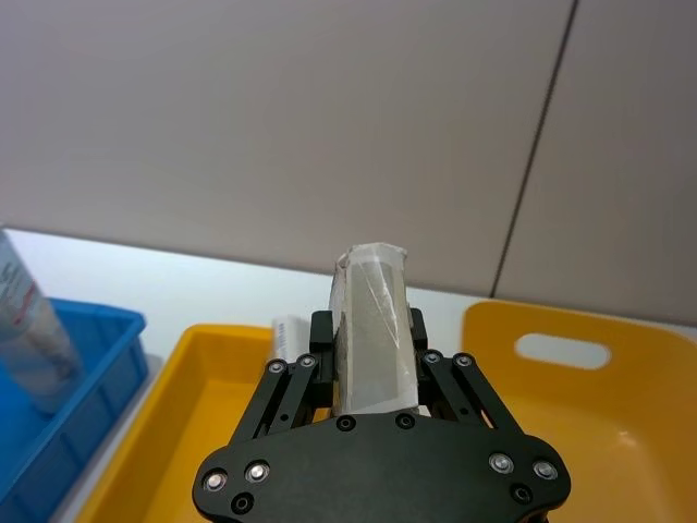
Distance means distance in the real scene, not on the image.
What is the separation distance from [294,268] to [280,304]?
8.4 centimetres

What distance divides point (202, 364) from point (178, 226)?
0.25 meters

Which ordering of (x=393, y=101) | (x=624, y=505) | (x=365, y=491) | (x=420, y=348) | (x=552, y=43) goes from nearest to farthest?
(x=365, y=491), (x=420, y=348), (x=624, y=505), (x=552, y=43), (x=393, y=101)

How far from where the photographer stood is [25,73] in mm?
482

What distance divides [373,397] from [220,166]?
0.45 metres

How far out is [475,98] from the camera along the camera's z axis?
436 mm

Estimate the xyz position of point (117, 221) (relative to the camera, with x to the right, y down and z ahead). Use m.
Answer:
(-0.327, -0.055, 0.597)

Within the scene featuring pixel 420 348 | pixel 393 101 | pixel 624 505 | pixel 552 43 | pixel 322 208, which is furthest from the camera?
pixel 322 208

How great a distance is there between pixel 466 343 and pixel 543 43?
0.943ft

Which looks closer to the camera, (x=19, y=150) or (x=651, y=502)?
(x=651, y=502)

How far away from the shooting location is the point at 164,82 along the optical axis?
0.47 m

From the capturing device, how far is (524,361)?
0.40 m

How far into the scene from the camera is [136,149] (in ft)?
1.72

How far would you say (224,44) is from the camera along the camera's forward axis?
1.433 feet

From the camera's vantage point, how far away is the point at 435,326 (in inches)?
20.38

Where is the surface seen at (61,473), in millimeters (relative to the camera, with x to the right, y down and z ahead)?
(-221, 163, 325)

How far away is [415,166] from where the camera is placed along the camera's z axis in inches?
19.31

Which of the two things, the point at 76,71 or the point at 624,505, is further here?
the point at 76,71

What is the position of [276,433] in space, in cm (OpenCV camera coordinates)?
(-2.2, 5.1, 12.5)

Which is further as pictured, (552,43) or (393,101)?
(393,101)

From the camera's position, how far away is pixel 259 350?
397 millimetres

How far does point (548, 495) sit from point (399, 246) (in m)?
0.46

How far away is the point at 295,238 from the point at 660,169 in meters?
0.42
